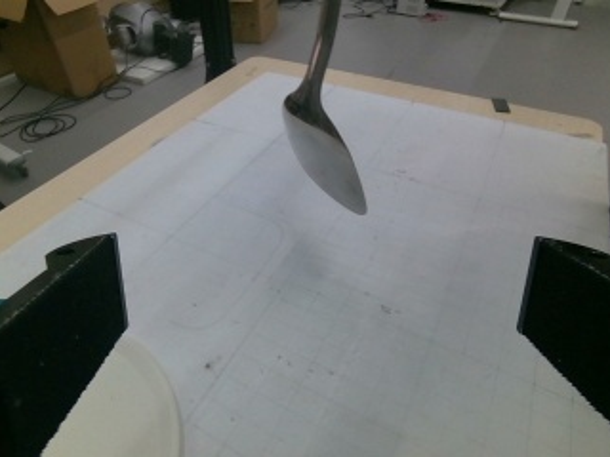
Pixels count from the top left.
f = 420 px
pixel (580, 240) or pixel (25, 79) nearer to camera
pixel (580, 240)
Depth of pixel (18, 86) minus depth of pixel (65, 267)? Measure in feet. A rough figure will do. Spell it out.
seven feet
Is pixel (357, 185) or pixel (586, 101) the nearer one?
pixel (357, 185)
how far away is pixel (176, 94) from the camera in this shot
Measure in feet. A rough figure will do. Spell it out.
seven feet
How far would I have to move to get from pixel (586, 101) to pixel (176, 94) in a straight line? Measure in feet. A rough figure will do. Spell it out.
seven feet
